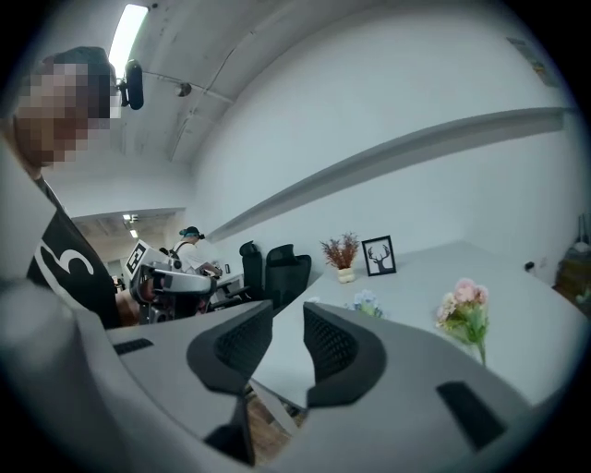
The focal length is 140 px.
Q1. How much more remote from the camera is the surface at (222, 212) than the surface at (379, 324)?
A1. about 1.696 m

Q2. How far does the surface at (379, 245) sit from the surface at (213, 201)?
A2. about 2.069 m

Q3. How far away from the viewer does the surface at (213, 201) sit?
A3. about 1.871 m

Q4. Is the surface at (410, 302) more than 0.3 m from where the picture was taken? Reply YES or NO.
A4. YES

Q5. When you look at this picture and think about how far things are from the camera, which would you say is nearer, the surface at (342, 179) or the surface at (379, 245)?
A5. the surface at (379, 245)

Q6. Next, the distance between the surface at (410, 302) and the surface at (342, 179).
A6. about 0.917 m

